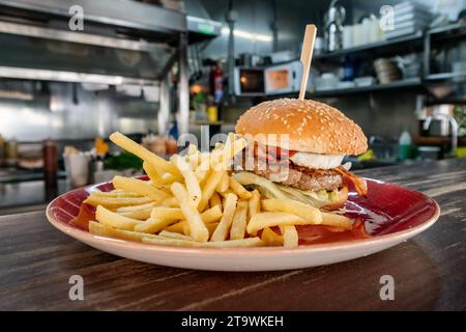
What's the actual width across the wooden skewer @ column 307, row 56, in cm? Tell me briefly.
Somewhere near 0.9 centimeters.
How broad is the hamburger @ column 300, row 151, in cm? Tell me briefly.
12.1 centimeters
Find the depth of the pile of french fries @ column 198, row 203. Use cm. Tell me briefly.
37.5 centimeters, roughly.
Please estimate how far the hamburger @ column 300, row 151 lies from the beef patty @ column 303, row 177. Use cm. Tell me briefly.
~2.6 centimeters
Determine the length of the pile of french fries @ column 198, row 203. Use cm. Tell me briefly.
Around 17.3 centimeters, longest side.
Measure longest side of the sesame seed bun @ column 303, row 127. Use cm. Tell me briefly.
Somewhere around 11.1 centimeters.
